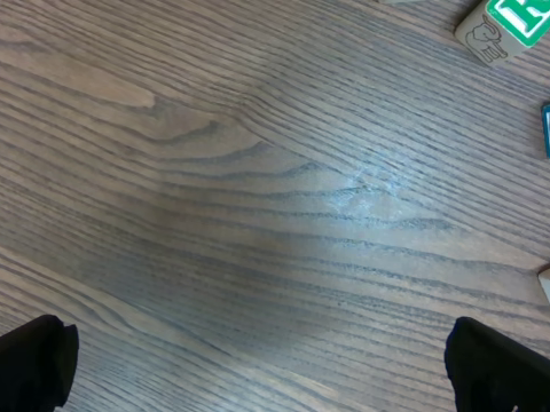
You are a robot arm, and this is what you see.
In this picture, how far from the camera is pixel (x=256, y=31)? I'd say 214 millimetres.
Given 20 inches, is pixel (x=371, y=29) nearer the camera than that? Yes
